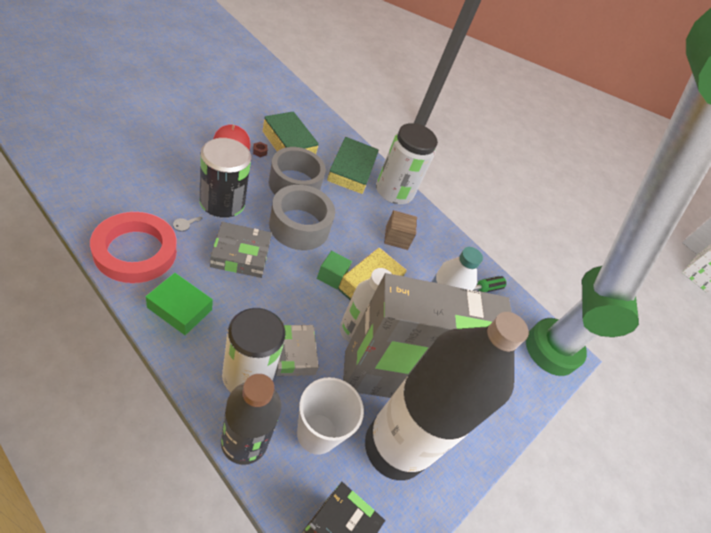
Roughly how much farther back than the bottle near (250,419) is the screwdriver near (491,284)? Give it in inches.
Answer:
13.6
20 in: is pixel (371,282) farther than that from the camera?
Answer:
Yep
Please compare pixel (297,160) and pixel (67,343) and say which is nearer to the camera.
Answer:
pixel (297,160)
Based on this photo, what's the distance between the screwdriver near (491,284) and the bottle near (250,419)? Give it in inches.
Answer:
19.6
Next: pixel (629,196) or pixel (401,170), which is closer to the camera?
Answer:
pixel (401,170)
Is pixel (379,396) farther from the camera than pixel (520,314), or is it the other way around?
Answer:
pixel (520,314)
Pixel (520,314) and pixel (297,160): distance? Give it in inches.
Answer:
18.8
